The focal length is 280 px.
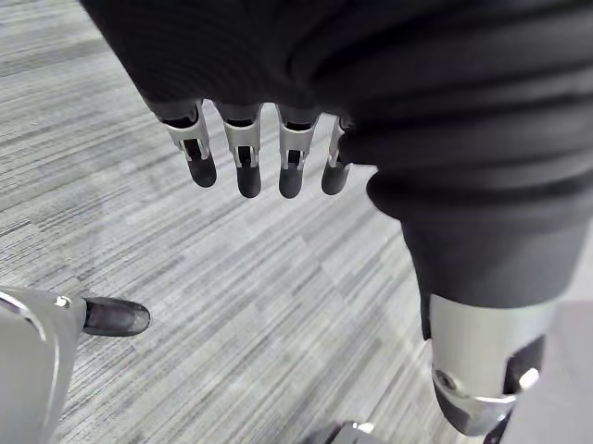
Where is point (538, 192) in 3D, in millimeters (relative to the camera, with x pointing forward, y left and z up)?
(69, -58, 9)

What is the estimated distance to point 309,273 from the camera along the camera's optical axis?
0.72 meters

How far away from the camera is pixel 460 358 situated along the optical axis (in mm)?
119

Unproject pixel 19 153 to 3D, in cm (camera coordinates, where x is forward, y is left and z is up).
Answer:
(49.6, 50.3, 13.6)

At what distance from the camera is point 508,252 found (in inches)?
3.22

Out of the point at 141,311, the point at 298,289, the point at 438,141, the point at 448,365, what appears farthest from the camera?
the point at 298,289

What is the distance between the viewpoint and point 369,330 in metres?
0.77

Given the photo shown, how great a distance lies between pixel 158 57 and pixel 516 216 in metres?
0.10

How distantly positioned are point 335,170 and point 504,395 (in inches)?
5.42

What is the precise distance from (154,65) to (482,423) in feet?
0.65

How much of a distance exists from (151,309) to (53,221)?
230mm

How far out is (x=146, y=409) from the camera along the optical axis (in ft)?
1.66

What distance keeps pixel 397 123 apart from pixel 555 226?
5.0 cm

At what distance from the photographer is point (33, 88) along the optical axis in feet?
1.72

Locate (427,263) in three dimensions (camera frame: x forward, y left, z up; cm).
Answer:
(9.9, -4.4, -1.2)

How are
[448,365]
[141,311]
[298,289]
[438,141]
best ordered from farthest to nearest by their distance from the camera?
[298,289], [141,311], [448,365], [438,141]

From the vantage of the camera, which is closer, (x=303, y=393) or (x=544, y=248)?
(x=544, y=248)

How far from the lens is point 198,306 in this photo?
1.893 ft

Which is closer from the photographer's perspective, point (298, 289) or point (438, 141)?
point (438, 141)

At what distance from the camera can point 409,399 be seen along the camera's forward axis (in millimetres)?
786

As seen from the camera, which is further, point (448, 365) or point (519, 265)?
point (448, 365)

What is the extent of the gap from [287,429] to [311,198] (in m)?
0.55

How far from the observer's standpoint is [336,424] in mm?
667
